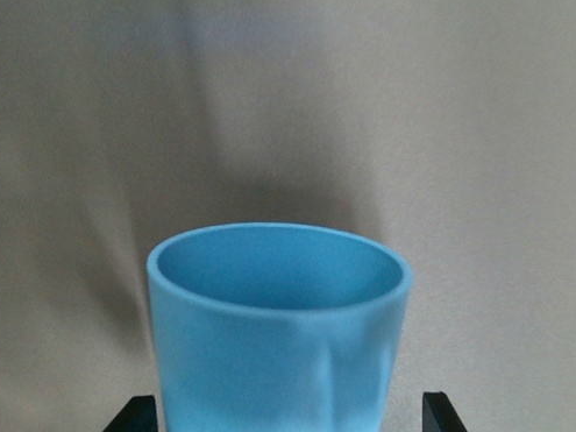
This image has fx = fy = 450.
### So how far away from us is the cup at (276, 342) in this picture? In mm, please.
about 108 mm

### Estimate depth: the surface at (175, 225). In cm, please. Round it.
about 17 cm

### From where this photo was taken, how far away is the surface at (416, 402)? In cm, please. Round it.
about 19 cm

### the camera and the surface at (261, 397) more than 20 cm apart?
no

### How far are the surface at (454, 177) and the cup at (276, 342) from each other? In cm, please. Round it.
about 11 cm

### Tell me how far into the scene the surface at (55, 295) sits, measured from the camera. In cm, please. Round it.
about 18 cm

